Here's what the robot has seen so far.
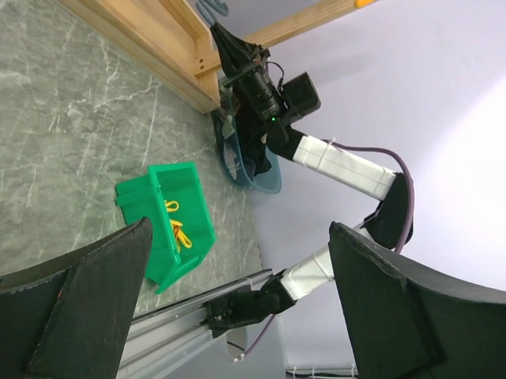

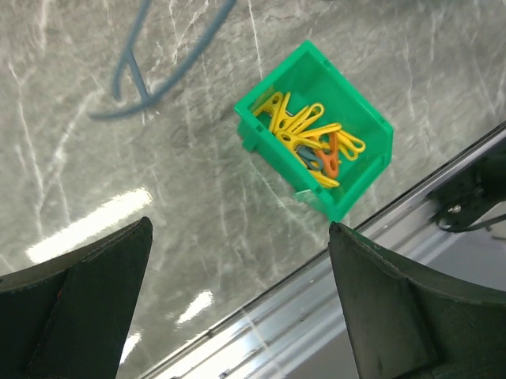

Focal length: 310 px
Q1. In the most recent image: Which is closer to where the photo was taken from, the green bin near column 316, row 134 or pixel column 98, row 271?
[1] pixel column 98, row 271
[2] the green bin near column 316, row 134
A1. [1] pixel column 98, row 271

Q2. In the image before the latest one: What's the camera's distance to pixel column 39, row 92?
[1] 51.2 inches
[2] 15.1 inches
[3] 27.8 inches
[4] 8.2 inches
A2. [2] 15.1 inches

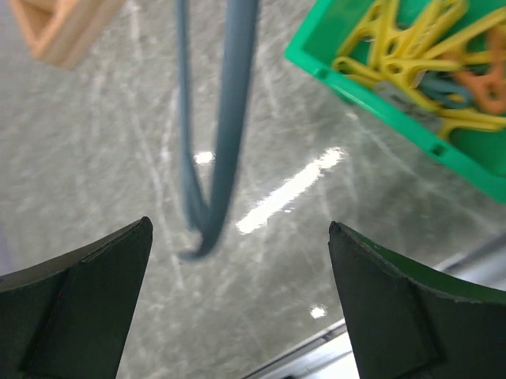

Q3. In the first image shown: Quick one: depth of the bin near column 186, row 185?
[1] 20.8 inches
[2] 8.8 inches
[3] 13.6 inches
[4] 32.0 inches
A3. [1] 20.8 inches

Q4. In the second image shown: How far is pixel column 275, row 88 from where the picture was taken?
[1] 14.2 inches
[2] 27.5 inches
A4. [1] 14.2 inches

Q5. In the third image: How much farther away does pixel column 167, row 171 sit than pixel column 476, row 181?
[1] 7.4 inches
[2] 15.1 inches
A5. [1] 7.4 inches

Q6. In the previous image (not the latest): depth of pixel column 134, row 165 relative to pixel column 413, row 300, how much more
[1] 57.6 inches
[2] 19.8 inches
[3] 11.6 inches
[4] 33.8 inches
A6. [3] 11.6 inches

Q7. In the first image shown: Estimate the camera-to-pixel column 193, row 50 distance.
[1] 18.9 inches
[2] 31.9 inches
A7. [2] 31.9 inches

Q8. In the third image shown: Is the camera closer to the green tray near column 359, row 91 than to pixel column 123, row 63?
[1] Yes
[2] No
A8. [1] Yes

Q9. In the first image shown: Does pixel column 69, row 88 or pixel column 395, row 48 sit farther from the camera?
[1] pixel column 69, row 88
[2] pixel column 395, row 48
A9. [2] pixel column 395, row 48

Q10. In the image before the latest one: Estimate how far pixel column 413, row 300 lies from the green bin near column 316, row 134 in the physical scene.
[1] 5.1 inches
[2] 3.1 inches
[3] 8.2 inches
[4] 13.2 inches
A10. [4] 13.2 inches

